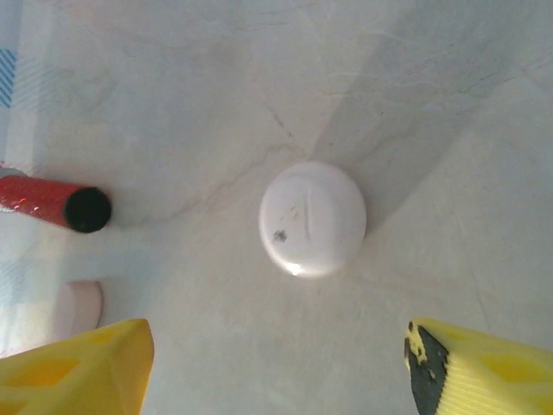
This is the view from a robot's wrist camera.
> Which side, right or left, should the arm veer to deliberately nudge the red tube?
left
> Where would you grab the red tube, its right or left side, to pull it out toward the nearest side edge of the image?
left
